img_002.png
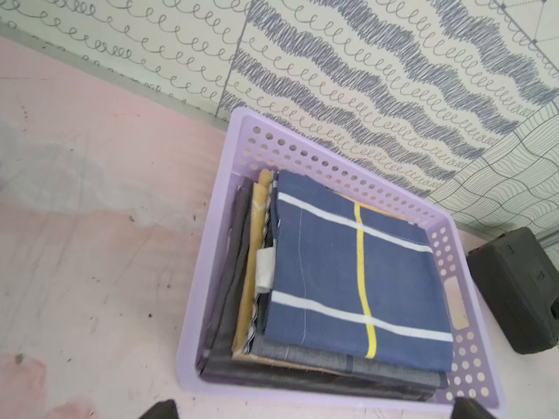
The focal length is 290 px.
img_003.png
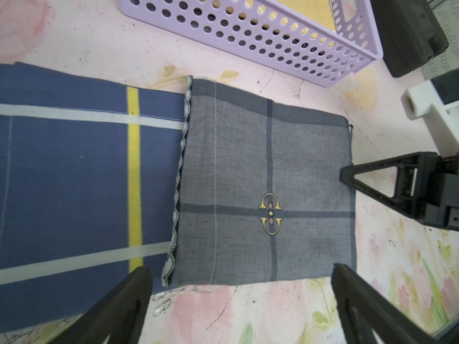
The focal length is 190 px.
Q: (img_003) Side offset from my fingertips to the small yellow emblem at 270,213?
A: 3 centimetres right
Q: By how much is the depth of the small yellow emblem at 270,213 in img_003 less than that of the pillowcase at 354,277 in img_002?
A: 10 centimetres
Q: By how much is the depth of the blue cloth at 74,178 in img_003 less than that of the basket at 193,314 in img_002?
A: 4 centimetres
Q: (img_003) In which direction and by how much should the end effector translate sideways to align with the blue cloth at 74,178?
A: 13 centimetres left
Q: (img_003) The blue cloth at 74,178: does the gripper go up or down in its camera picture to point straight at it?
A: up
